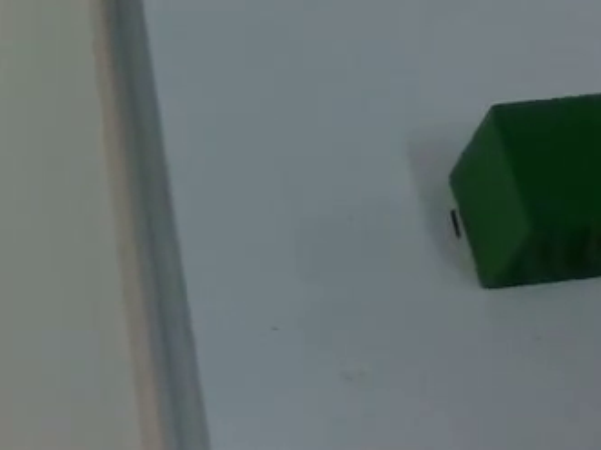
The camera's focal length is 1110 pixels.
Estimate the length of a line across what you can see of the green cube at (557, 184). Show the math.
Actual span ≈ 6.6 cm
Edges: (548, 101), (569, 279)
Span in the image = √((569 - 548)² + (279 - 101)²) = 179 px
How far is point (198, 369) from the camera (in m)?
0.389
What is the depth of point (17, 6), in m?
0.468
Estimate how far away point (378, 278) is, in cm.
41.0
